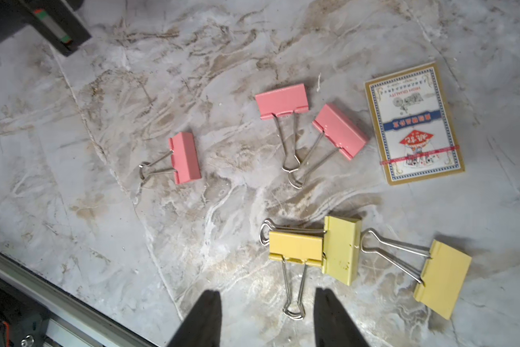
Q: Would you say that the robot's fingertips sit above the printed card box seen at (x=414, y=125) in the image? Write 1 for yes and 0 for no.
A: 0.
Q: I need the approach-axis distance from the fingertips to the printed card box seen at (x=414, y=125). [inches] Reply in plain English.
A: Roughly 5.9 inches ahead of the tips.
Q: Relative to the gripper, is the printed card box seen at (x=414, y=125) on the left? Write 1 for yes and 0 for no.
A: 0
